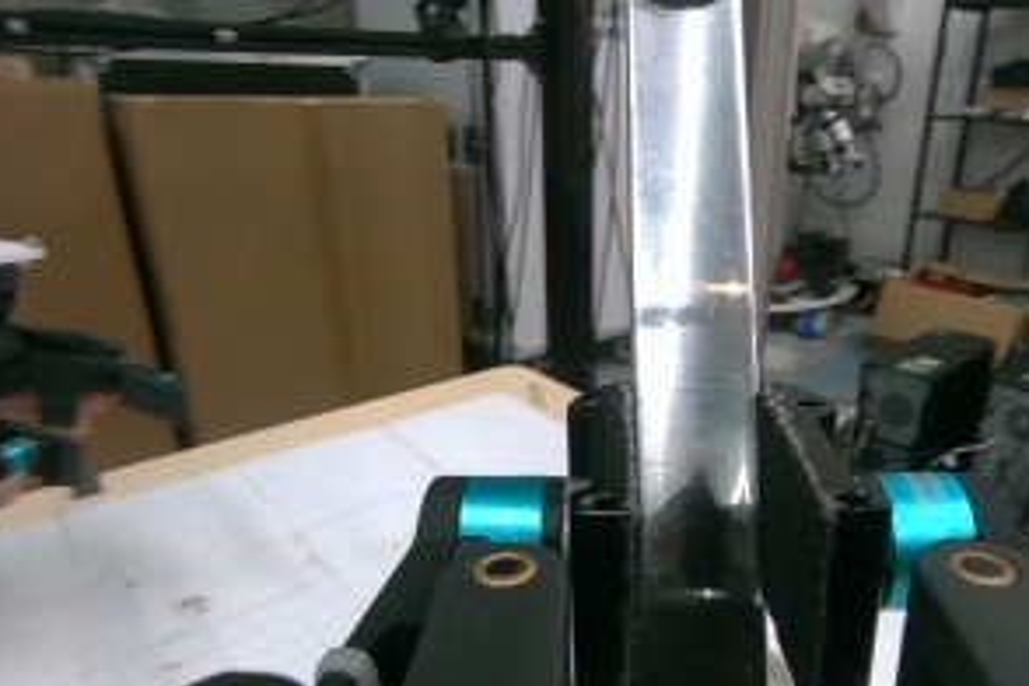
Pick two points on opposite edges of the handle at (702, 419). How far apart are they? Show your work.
Actual size ≈ 1.5 cm
Edge pixels: (636, 420), (755, 419)
Apparent size = √((755 - 636)² + (420 - 419)²) = 119 px
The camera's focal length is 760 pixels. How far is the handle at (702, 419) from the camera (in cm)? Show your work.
Distance from the camera = focal length × actual size / apparent size = 760 × 1.5 / 119 = 9.6 cm
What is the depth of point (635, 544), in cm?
8.1
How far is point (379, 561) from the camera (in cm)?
50.9
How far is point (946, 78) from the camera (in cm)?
298.6
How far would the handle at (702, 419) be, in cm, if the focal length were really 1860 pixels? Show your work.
Distance from the camera = focal length × actual size / apparent size = 1860 × 1.5 / 119 = 23.4 cm
